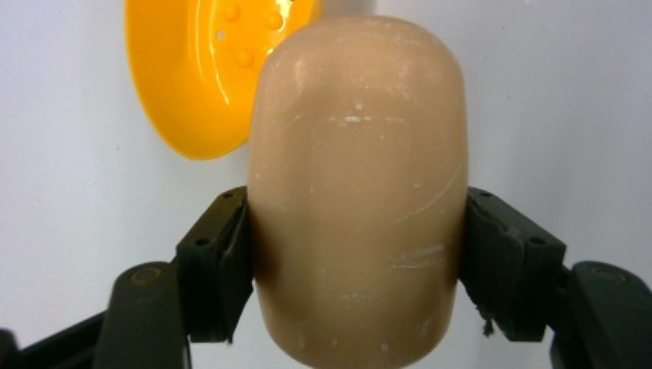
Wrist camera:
The spot at pixel <572, 85> appears at a camera distance of 15.5 centimeters.
Seen from the camera, the bar at <357, 177> lies at a depth of 7.4 centimeters.
From where the picture was taken, the spot at pixel <45, 237> is about 23.2 centimeters away.
In this image, the depth of the spot at pixel <588, 212> is roughly 16.2 centimeters.
The distance of the spot at pixel <572, 85> from the bar at <357, 177> is about 14.3 centimeters.
The scene depth at the spot at pixel <163, 209> is 20.9 centimeters.
Of the spot at pixel <131, 209> and the spot at pixel <455, 106>, the one with the larger depth is the spot at pixel <131, 209>.
